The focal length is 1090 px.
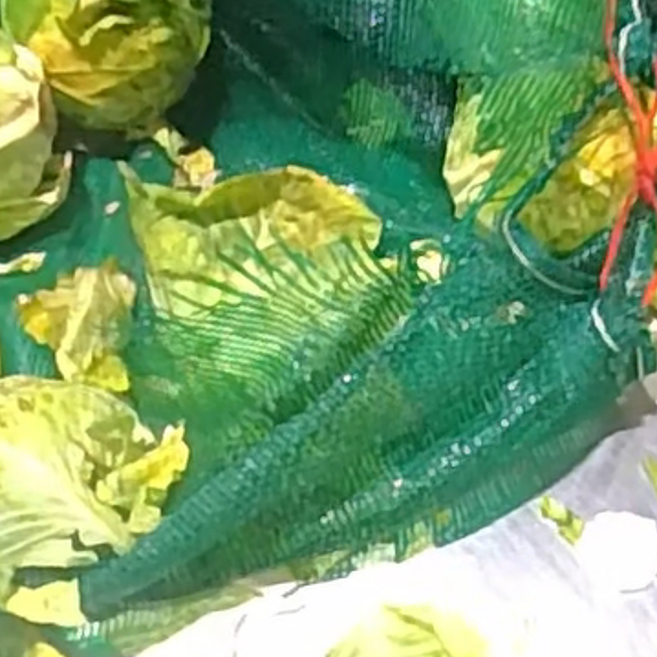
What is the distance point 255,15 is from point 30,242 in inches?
8.95

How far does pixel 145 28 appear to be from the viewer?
72.8 centimetres

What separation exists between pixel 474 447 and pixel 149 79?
1.136ft

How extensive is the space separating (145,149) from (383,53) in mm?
190

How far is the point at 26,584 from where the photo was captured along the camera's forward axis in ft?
1.829

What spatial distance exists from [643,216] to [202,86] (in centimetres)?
32.2

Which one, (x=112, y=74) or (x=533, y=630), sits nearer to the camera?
(x=533, y=630)

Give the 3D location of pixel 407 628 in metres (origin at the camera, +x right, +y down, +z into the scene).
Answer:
(0.043, 0.164, 0.584)

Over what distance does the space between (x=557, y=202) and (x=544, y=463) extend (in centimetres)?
16.0

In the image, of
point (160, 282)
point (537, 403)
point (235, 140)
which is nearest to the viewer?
point (537, 403)

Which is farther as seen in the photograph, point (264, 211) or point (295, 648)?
point (264, 211)

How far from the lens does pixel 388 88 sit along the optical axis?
31.95 inches

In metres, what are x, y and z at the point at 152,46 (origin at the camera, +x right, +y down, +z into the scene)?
(-0.112, -0.181, 0.736)

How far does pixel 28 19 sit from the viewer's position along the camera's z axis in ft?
2.429

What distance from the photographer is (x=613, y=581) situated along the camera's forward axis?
2.014 feet

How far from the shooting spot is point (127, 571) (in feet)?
1.805

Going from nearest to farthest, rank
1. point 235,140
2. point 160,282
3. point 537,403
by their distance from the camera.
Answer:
point 537,403, point 160,282, point 235,140

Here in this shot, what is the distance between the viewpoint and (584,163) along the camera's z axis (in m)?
0.648

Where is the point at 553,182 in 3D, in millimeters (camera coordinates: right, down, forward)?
(135, -87, 652)

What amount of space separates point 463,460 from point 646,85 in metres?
0.279

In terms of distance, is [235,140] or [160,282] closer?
[160,282]

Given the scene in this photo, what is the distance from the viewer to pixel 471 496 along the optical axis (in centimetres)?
64.2

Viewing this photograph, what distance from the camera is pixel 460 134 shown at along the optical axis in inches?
27.91
